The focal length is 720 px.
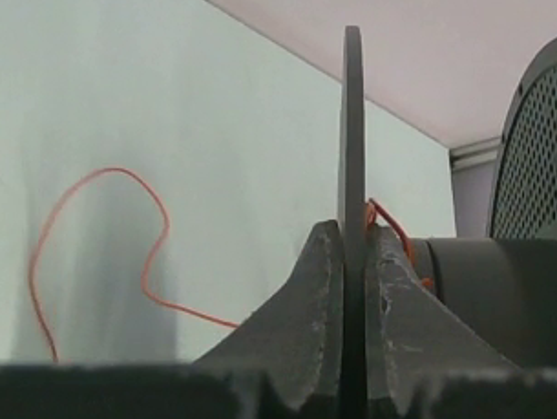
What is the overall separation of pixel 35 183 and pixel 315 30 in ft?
1.13

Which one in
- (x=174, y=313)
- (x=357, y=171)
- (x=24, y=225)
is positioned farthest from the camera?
(x=174, y=313)

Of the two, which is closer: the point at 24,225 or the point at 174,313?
the point at 24,225

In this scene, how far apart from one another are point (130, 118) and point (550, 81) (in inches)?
15.87

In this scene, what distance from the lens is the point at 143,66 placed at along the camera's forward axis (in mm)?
574

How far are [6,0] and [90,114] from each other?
0.09 m

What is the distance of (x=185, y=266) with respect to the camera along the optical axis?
568mm

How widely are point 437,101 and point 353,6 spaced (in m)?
0.25

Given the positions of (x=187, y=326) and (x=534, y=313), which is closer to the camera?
(x=534, y=313)

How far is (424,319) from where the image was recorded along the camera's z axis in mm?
95

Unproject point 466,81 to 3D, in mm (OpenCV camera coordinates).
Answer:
(225, -153, 829)

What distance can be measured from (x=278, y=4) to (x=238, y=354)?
622mm

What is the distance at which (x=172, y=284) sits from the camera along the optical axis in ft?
1.82

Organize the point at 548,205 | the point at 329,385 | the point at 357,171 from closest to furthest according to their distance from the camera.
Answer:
the point at 329,385 → the point at 357,171 → the point at 548,205

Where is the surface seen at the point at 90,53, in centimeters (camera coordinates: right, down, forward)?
(-13.6, -11.4, 53.3)

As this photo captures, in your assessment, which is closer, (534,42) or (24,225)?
(24,225)

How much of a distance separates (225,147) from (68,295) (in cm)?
20.4

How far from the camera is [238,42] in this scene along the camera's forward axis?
672mm

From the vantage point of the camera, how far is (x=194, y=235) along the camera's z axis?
1.915 feet

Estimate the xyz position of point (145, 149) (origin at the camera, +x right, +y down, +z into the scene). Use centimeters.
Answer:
(-10.1, -4.7, 56.0)

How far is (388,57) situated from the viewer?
2.532 ft

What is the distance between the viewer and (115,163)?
535 millimetres

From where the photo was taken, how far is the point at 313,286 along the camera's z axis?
0.11 metres
